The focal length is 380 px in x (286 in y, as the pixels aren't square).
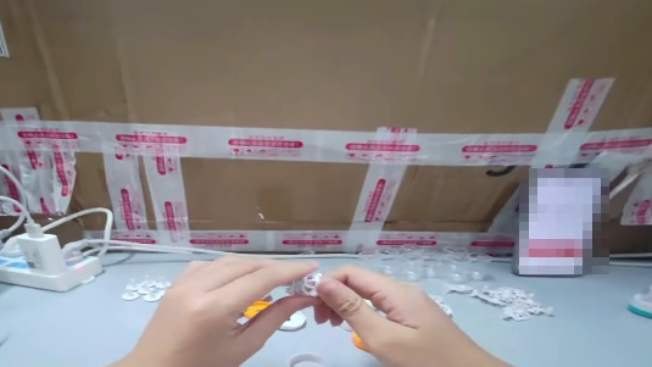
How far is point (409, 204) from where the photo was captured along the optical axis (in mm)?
540

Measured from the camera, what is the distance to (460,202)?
0.547 meters

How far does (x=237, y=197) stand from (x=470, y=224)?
0.324 metres

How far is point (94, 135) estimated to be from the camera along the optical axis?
44.8 cm

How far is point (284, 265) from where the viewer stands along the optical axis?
0.211 m

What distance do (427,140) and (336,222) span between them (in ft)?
0.543

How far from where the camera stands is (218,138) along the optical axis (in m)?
0.462

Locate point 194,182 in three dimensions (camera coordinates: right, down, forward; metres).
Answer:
(-0.164, -0.005, 0.484)

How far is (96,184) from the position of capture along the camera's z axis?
1.535 feet

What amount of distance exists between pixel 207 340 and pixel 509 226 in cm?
51.3

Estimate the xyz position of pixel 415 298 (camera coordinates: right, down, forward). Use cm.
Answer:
(4.9, 8.2, 20.8)

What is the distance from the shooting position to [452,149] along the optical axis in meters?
0.507

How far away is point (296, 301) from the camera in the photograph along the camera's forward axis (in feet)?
0.694

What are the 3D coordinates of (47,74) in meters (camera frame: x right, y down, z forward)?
(-0.299, -0.156, 0.422)

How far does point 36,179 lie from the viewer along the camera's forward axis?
46.3 centimetres

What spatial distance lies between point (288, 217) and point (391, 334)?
1.144 ft

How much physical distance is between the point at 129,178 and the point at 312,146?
0.231 metres

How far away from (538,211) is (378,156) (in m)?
0.217
